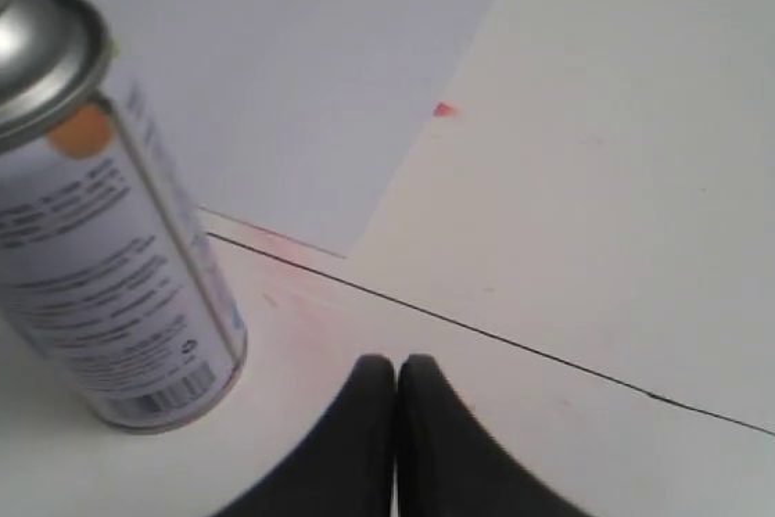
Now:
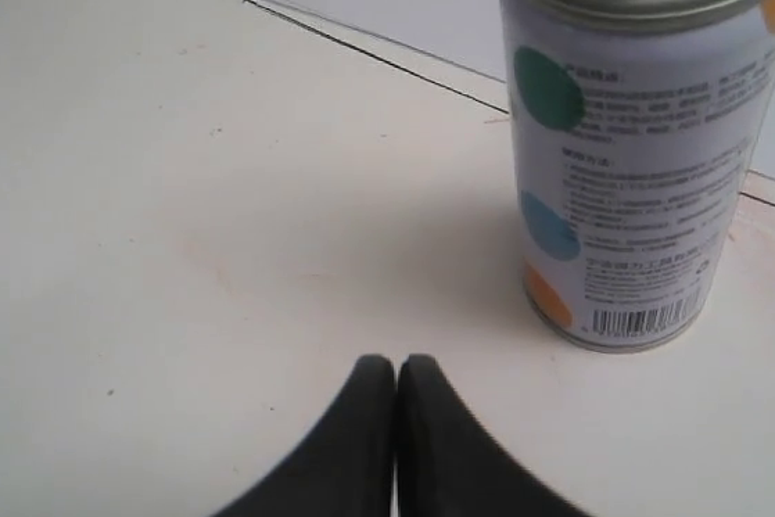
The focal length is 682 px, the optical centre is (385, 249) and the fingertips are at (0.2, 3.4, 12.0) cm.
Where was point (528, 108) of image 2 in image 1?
out of view
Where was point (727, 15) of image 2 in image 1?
[6, 148]
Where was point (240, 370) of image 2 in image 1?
out of view
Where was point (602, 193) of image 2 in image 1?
[17, 300]
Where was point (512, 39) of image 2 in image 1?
out of view
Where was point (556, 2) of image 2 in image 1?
out of view
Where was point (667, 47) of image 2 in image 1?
out of view
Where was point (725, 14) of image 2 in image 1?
[3, 147]
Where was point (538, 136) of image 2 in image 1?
out of view
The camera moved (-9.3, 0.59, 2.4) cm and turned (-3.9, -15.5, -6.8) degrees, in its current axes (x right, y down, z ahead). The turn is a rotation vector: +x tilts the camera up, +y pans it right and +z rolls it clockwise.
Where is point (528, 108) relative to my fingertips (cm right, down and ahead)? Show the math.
Match in image 1: out of view, so can't triangulate
Depth ≈ 15.6 cm
Right of the camera = (x - centre x) × depth / focal length = (528 - 385) × 15.6 / 682 = 3.3 cm
Down from the camera = (y - centre y) × depth / focal length = (108 - 249) × 15.6 / 682 = -3.2 cm
Offset = (right, down, depth) - fingertips = (3.3, -3.2, 15.6) - (0.2, 3.4, 12.0) = (3.1, -6.6, 3.6) cm
Is that point where the fingertips would close? no
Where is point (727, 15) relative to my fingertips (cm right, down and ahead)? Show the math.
Match in image 1: (6, 148)
Lens distortion: small
Without the rotation = (6, 148) rotated by (3.9, 15.5, 6.8) degrees = (232, 82)
Parallax in x = 232 - 727 = -495 px
Pixels from centre = 232 - 385 = -153 px
Depth = (focal length × move right - pixels from centre × move ahead) / parallax = (682 × (-9.3) - (-153) × 2.4) / (-495) = (-6342.6 - (-367.2)) / (-495) = -5975.4 / (-495) = 12.1 cm
Right of the camera = (x - centre x) × depth / focal length = (727 - 385) × 12.1 / 682 = 6.1 cm
Down from the camera = (y - centre y) × depth / focal length = (15 - 249) × 12.1 / 682 = -4.2 cm
Offset = (right, down, depth) - fingertips = (6.1, -4.2, 12.1) - (0.2, 3.4, 12.0) = (5.9, -7.6, 0.1) cm
Is that point where the fingertips would close? no
